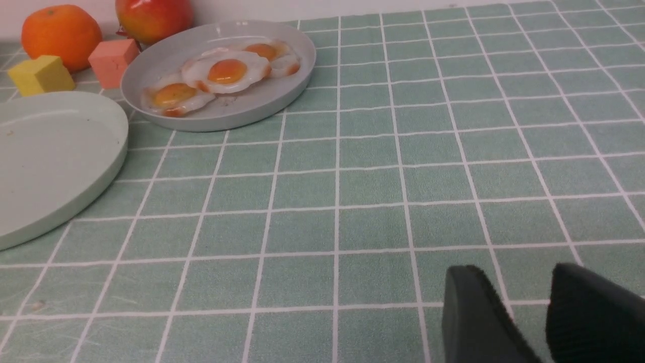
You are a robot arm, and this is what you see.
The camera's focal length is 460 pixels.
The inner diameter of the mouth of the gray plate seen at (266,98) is 17.5cm.
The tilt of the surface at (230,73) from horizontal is 14°.
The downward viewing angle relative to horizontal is 42°.
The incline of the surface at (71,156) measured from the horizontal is 3°.
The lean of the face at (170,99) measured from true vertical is 83°.
